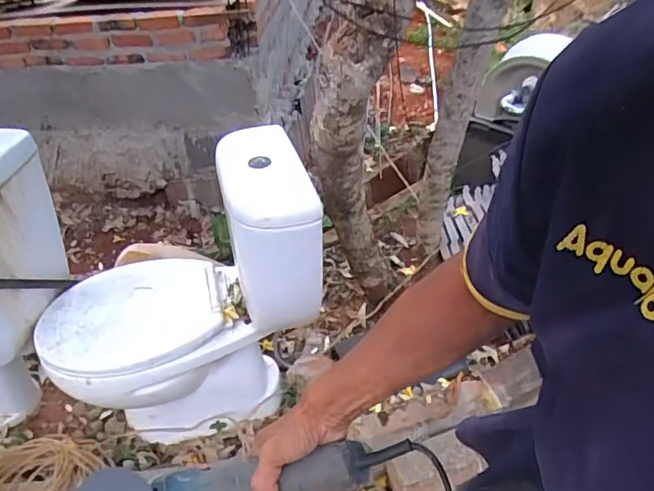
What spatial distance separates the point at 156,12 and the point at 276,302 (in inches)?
44.61

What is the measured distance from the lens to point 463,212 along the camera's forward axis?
1664 mm

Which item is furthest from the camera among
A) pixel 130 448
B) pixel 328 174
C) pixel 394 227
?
pixel 394 227

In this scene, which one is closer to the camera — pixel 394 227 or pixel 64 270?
pixel 64 270

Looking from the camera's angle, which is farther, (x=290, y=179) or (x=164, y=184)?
(x=164, y=184)

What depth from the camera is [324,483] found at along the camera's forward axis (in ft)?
1.661

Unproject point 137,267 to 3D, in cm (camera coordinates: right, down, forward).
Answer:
(-46.7, 5.5, 131.9)

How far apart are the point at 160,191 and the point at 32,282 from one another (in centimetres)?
117.0

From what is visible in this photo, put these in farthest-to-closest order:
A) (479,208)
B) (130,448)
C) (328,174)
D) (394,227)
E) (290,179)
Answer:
1. (394,227)
2. (479,208)
3. (130,448)
4. (328,174)
5. (290,179)

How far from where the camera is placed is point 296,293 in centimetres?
114.4

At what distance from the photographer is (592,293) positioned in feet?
0.742

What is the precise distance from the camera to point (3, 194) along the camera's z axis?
1.037 m

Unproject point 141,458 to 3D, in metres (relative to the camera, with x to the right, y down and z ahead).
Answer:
(-0.468, 0.535, 1.344)

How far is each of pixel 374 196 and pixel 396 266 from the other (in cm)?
91.0

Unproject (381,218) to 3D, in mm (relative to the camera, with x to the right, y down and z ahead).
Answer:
(208, -105, 2041)

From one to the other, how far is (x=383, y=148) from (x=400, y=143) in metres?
0.123

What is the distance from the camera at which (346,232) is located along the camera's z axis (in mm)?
1427

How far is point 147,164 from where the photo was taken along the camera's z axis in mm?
2167

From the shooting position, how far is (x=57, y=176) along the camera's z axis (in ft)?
6.972

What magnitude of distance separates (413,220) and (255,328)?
39.45 inches

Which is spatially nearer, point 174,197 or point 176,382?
point 176,382

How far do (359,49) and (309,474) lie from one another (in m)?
0.700

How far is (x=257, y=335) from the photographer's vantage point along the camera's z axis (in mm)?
1213
